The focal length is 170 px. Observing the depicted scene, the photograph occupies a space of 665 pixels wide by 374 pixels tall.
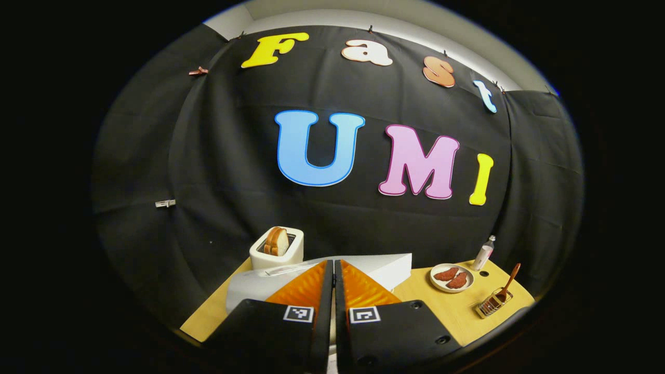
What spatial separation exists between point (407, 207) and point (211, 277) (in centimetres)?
103.4

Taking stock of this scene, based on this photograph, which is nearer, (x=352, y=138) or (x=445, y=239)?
(x=352, y=138)

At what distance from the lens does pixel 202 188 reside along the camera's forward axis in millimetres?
565

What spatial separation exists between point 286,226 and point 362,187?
33.7cm

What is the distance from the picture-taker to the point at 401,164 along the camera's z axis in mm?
580

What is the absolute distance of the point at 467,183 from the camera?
23.05 inches

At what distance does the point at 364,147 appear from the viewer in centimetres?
57.3

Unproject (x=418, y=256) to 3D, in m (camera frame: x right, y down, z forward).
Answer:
(0.396, 0.346, 0.636)

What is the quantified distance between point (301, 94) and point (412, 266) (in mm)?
977

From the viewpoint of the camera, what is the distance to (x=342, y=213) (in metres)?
0.606

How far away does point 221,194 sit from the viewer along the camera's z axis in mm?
588

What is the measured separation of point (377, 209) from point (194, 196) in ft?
2.599

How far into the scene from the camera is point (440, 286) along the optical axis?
40.3 cm

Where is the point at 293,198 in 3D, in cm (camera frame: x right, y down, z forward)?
(-14.2, 3.1, 59.9)

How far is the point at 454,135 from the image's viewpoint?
1.823 feet

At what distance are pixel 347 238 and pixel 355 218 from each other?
99mm

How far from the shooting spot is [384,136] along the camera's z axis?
56.6cm

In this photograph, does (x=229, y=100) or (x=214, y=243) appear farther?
(x=214, y=243)

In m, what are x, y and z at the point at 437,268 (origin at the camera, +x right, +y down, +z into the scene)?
(0.443, 0.371, 0.524)

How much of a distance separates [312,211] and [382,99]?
56.7 centimetres
